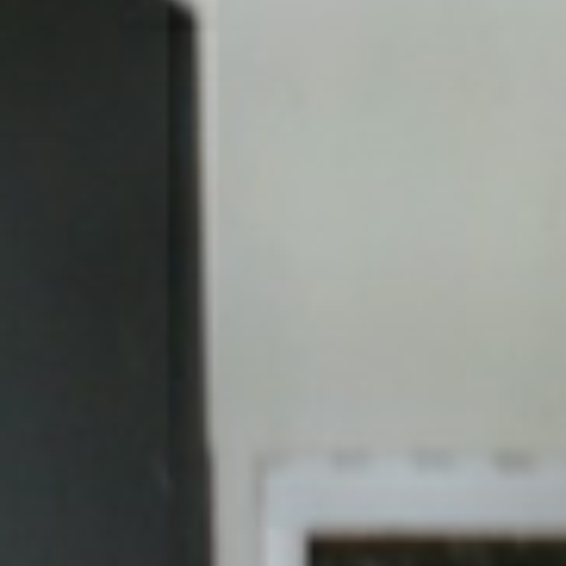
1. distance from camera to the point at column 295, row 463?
0.063 m
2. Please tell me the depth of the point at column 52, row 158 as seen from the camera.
0.157 m
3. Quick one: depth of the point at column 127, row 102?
0.155 m
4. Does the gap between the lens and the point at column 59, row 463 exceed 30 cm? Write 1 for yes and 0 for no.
0
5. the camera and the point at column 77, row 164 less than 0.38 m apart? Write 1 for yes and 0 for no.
1
